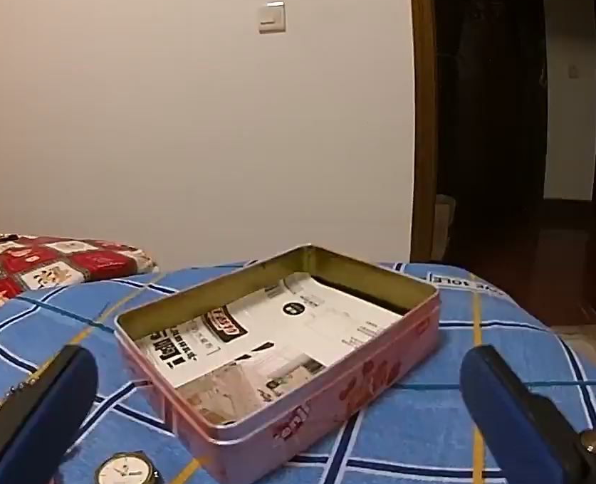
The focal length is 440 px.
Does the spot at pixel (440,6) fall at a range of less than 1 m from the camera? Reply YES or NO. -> NO
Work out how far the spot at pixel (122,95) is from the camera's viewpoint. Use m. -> 1.441 m
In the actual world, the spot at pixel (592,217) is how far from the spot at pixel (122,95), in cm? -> 321.1 cm
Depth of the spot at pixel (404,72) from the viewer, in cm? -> 126.5 cm
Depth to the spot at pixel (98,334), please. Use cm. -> 35.1 cm
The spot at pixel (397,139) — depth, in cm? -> 134.0 cm
